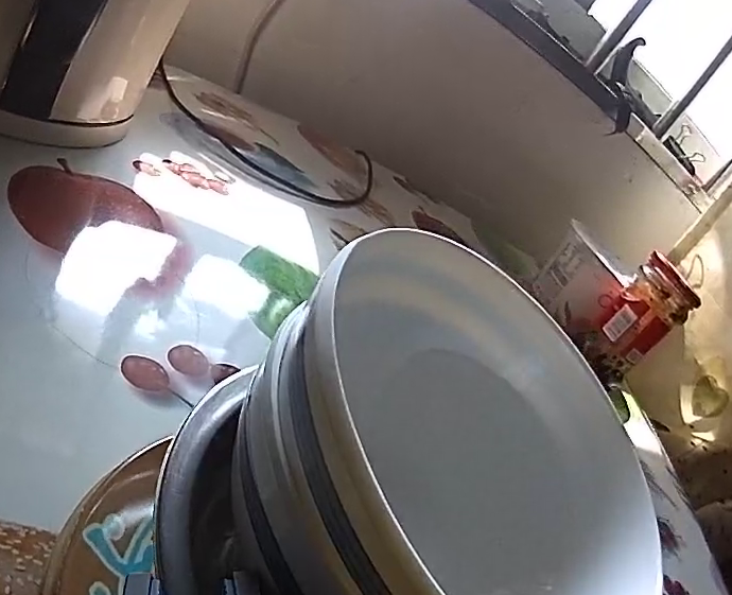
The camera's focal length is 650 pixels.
What's the depth to pixel column 45, row 594? A rough figure will do.
Answer: 130mm
From pixel column 45, row 594, how far is pixel column 647, row 574? A rough figure will do.
Answer: 150mm
Of pixel column 90, row 478 and pixel column 647, row 574, which one is farther from the camera?
Answer: Pixel column 90, row 478
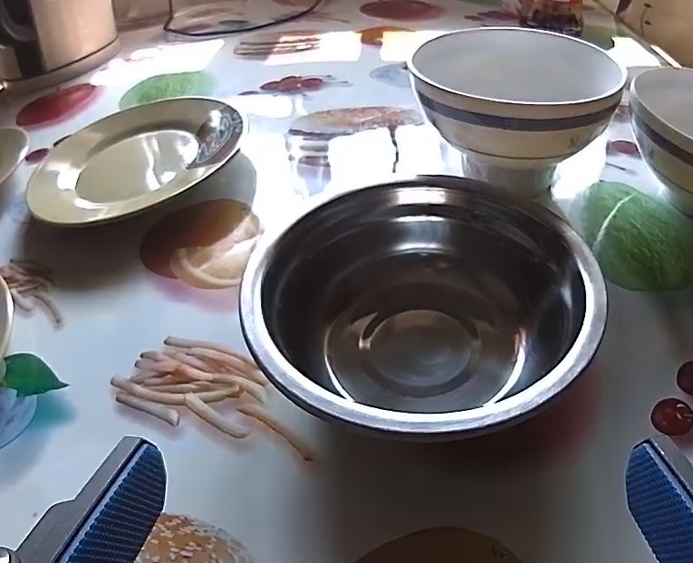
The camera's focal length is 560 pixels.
What's the depth to pixel column 291, row 161? A rough figure will do.
Answer: 331mm
From pixel column 561, row 6, how far is pixel column 213, row 109? A rough figure will do.
Answer: 338mm
Of pixel column 345, row 548 and pixel column 629, row 72, which one is farther from the camera?
Answer: Pixel column 629, row 72
